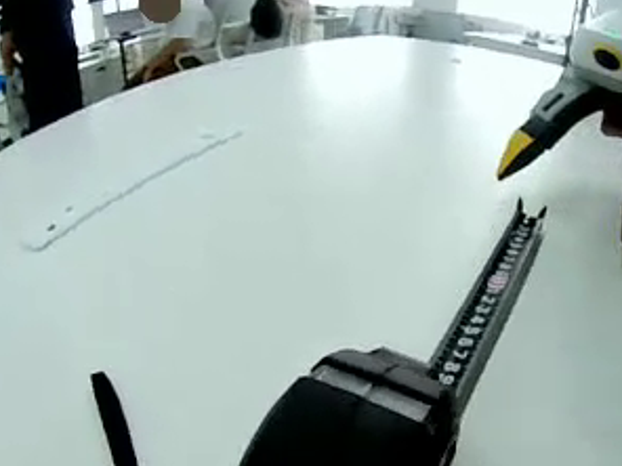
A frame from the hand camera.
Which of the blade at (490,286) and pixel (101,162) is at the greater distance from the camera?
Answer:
Pixel (101,162)
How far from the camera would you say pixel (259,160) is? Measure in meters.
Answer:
Approx. 0.474 m
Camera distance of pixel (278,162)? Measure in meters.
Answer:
Approx. 0.464 m
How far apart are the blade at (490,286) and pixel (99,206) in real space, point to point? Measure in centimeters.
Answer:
Approx. 36.8 cm
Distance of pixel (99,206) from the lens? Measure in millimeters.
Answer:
Approx. 420 mm
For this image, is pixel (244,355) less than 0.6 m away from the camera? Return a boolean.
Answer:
True
